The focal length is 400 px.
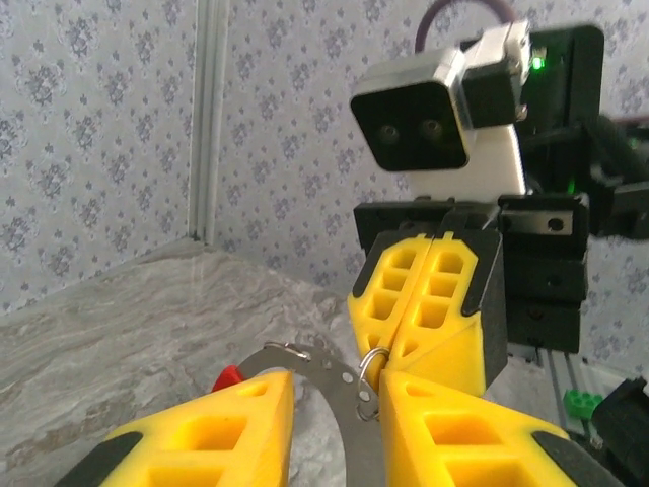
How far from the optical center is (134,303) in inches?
23.83

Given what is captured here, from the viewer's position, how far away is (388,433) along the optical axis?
0.268 feet

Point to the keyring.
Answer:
(364,369)

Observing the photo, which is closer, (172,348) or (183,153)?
(172,348)

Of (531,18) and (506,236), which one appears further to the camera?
(531,18)

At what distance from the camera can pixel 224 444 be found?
7.2 centimetres

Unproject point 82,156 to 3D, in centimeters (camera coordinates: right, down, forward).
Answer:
(-37.6, -13.3, 60.1)

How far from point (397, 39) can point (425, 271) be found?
61.4 centimetres

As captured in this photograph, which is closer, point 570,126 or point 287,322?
point 570,126

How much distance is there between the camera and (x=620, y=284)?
0.630 m

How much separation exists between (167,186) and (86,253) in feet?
0.671

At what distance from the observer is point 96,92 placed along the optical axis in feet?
1.945

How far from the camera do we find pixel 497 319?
0.147 m

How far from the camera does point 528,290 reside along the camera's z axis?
0.173 meters

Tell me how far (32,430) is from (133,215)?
418 mm

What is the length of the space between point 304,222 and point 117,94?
1.299 ft

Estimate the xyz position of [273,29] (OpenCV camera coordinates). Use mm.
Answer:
(-102, -390, 721)

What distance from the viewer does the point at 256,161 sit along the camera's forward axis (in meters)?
0.817
